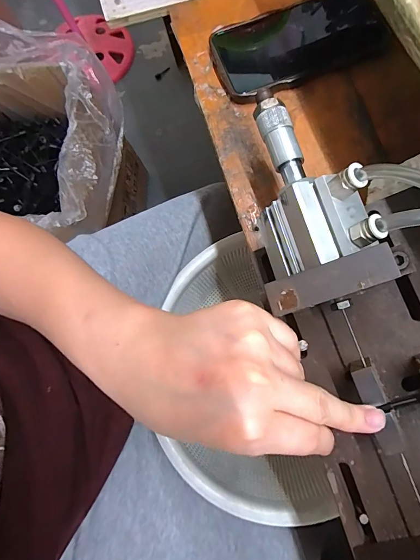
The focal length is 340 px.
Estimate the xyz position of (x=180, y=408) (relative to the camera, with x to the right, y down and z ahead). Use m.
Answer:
(-0.011, 0.058, 0.166)

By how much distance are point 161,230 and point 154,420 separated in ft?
1.067

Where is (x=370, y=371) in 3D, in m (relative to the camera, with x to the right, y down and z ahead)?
(0.100, 0.054, 0.201)

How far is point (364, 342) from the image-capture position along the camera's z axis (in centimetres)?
22.9

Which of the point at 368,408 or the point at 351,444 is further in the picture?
the point at 351,444

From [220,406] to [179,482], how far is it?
33.5cm

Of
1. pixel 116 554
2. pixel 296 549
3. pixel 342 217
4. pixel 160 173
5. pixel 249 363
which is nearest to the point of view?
pixel 249 363

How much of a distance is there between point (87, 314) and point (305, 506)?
384mm

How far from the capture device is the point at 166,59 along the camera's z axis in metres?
1.120

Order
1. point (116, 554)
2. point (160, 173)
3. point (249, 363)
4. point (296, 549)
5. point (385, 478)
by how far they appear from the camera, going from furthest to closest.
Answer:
point (160, 173) → point (296, 549) → point (116, 554) → point (385, 478) → point (249, 363)

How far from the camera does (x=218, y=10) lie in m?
0.318

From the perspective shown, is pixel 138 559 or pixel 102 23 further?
pixel 102 23

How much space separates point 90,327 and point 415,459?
0.221 metres

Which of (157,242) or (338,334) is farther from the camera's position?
(157,242)

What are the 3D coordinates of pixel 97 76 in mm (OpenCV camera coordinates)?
(-209, -398, 640)

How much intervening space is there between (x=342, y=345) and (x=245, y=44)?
435 mm

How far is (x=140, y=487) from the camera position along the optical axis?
41.4 centimetres

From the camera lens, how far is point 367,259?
16.6 cm

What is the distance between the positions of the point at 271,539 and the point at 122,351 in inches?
15.48

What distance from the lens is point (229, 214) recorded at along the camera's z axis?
1.569 ft

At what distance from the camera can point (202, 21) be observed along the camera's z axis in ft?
1.049

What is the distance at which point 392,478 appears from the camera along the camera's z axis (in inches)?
8.78

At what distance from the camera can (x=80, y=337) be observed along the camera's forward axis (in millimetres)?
206
